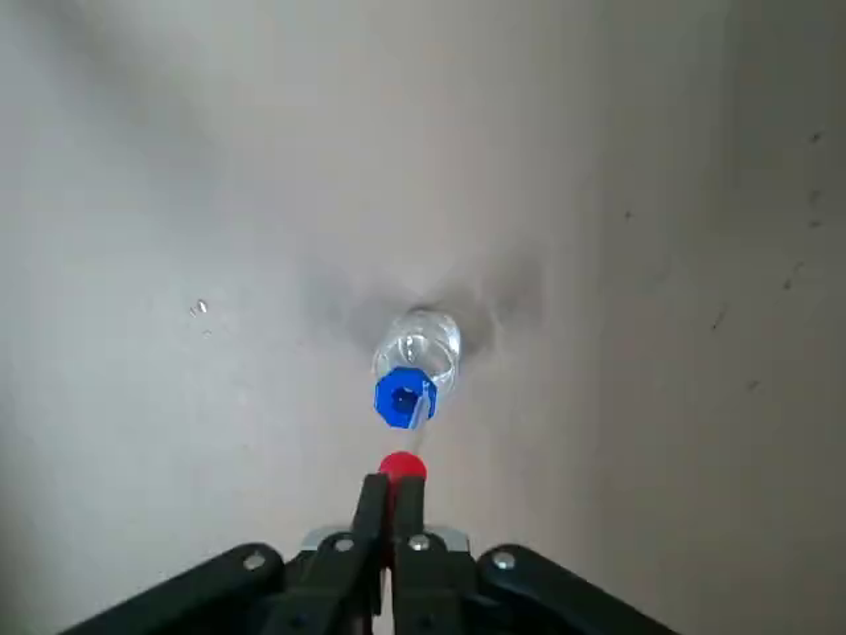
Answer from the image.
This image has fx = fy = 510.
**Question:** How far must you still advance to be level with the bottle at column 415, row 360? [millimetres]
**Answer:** 150mm

